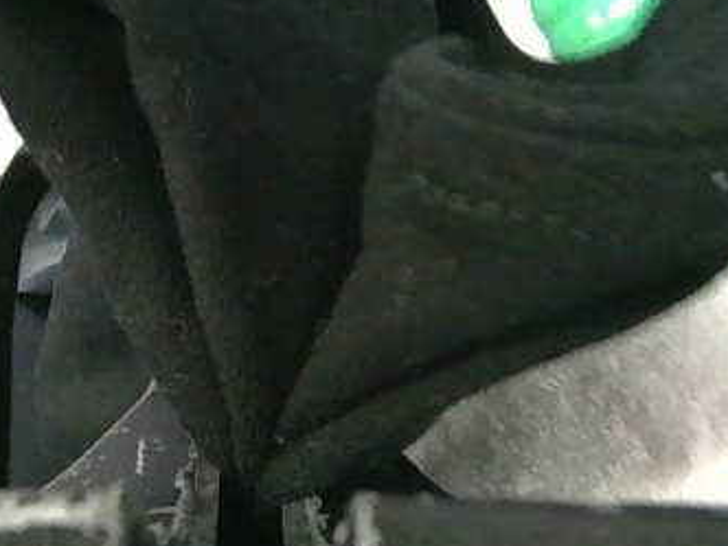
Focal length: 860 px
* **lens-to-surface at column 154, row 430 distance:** 9 centimeters
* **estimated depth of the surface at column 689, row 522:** 4 centimeters
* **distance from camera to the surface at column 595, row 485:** 13 centimeters
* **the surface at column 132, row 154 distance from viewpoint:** 9 centimeters
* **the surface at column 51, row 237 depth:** 33 centimeters
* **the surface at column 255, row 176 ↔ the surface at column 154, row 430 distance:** 3 centimeters
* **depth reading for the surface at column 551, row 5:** 29 centimeters
